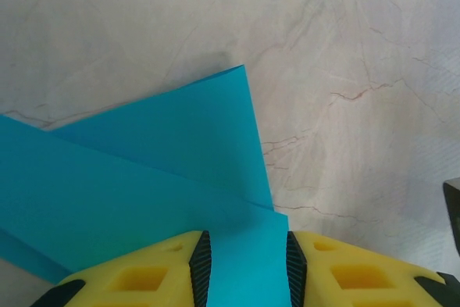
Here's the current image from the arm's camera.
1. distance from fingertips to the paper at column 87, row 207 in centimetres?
4.7 cm.
